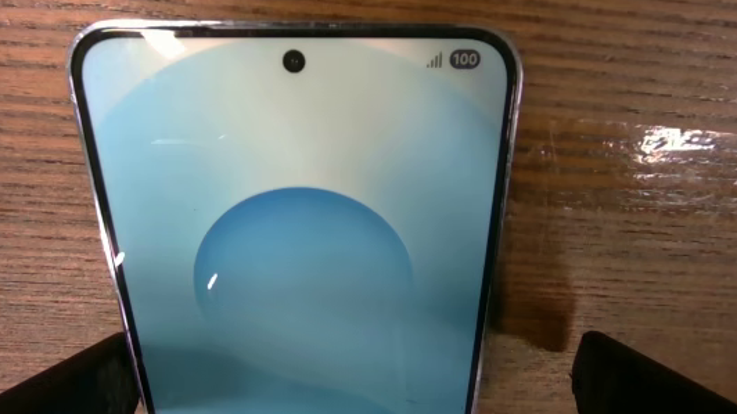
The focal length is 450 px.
left/right shift for the phone @ (298, 144)	left 0.9 cm
in-hand camera vertical offset from the gripper axis to the phone @ (298, 144)	up 4.8 cm
